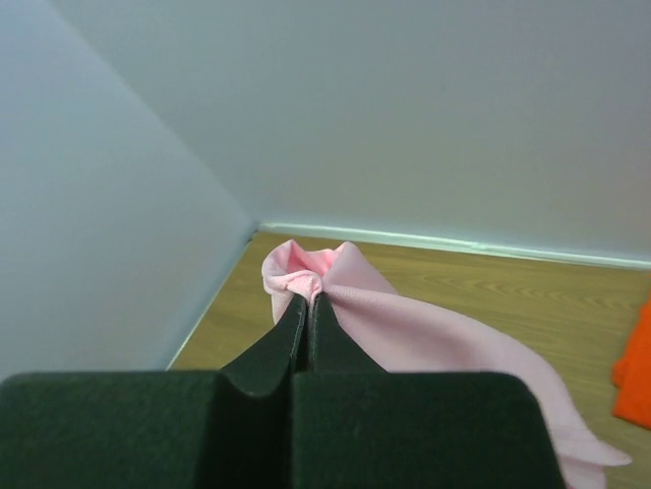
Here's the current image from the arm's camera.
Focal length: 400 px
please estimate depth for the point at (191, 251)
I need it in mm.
The camera is 1008 millimetres from the point at (191, 251).
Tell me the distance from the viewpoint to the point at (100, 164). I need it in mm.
It's roughly 819 millimetres from the lens.
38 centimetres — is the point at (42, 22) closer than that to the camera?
No.
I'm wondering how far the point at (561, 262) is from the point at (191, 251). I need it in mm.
811 millimetres or so.
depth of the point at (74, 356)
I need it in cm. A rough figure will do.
About 82 centimetres from the camera.
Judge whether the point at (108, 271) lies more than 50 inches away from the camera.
No.
